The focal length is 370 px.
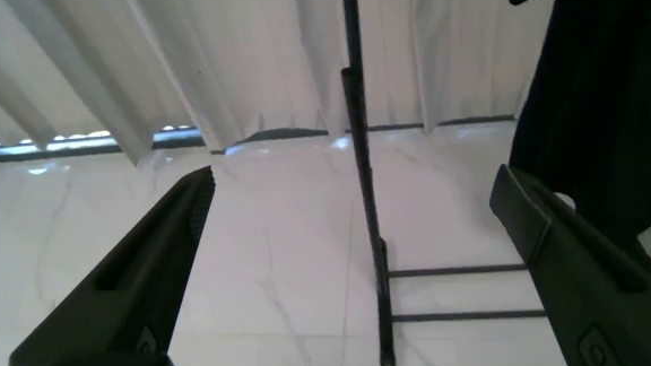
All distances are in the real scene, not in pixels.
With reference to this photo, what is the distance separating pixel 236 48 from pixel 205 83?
0.677ft

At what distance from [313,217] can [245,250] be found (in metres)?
0.269

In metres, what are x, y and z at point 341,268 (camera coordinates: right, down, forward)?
(0.054, 0.276, 1.179)

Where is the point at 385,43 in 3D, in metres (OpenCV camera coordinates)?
(0.227, -0.522, 1.369)

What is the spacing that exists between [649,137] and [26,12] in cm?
177.2

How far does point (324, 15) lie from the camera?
1.291 metres

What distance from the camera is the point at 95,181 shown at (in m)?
1.705

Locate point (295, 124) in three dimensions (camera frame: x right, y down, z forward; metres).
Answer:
(-0.136, -0.266, 1.680)

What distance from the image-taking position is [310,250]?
1.249 m

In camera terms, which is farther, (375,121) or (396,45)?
(375,121)

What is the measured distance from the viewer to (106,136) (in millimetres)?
1822

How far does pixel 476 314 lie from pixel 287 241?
64.2 cm

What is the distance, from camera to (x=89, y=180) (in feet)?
5.642

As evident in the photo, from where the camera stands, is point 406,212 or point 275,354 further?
point 406,212

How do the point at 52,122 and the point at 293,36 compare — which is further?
the point at 52,122

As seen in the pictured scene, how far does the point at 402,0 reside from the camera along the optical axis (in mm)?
1255

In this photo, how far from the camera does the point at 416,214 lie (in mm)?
1284

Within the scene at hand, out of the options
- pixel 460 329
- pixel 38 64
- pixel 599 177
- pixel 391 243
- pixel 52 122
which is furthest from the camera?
pixel 52 122

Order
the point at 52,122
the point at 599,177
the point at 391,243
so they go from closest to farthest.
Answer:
the point at 599,177
the point at 391,243
the point at 52,122

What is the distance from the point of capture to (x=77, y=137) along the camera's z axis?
185.7 cm

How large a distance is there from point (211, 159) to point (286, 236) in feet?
1.963

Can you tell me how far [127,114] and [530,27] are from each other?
167.3 cm

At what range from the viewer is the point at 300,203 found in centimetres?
140.7
